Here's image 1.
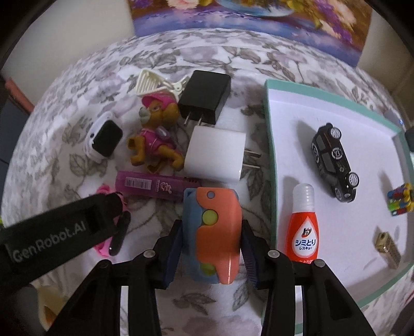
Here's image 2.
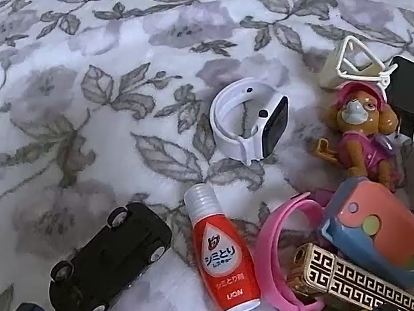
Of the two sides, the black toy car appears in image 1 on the right.
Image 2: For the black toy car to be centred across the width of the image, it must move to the right.
